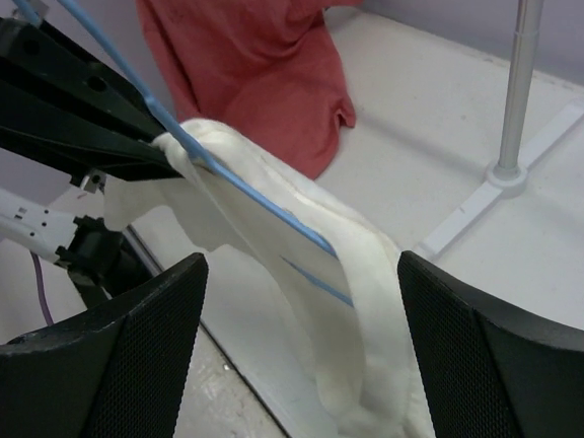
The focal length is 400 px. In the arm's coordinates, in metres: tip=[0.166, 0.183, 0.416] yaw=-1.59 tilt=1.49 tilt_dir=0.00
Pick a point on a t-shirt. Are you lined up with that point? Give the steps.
T-shirt: at (369, 286)
Where the gripper would land if lowered straight down: (389, 405)
Gap right in the image ≈ 0.020 m (measured in the arm's xy plane; from this camera angle, the point appears left of the landing spot)
Gap up in the image ≈ -0.002 m
Image right, in the arm's axes = (cos(yaw), sin(yaw)) = (cos(-1.59), sin(-1.59)) = (-0.019, -1.000)
Image up, in the arm's axes = (-sin(yaw), cos(yaw)) = (1.000, -0.019)
Move = gap right × image right + gap up × image up = 0.020 × (-0.019, -1.000) + (-0.002) × (1.000, -0.019) = (-0.002, -0.020) m
Goal = tip + move = (0.166, 0.183) + (-0.002, -0.020) = (0.164, 0.163) m
Length of the move = √((-0.002)² + (-0.020)²) = 0.02010 m
Lined up (within 0.02 m)? 0.02010 ≥ 0.02, so no
